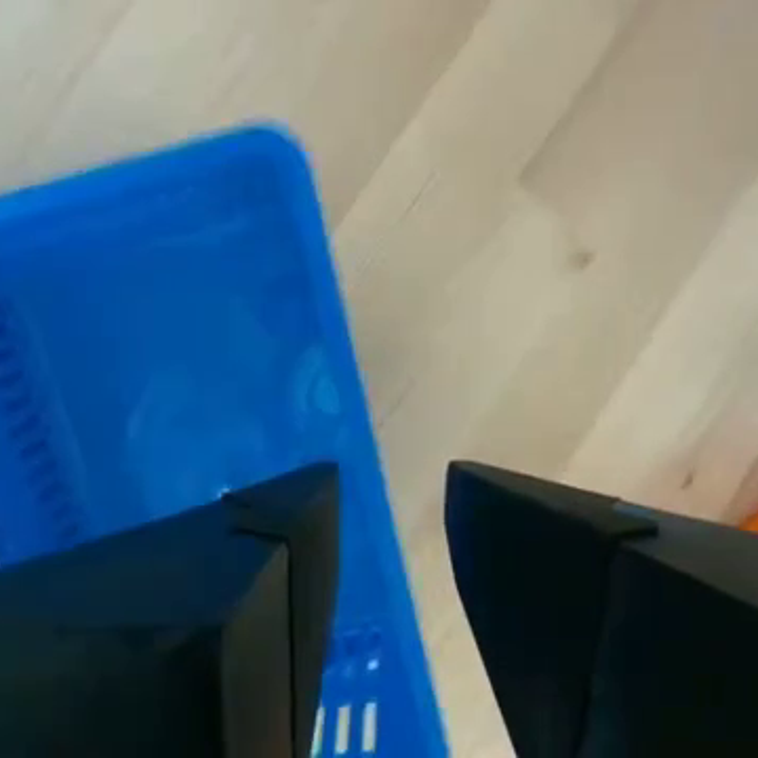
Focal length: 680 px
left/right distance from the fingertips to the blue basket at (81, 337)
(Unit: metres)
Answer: Left by 0.09 m.
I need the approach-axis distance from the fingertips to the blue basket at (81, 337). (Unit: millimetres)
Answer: 122 mm.
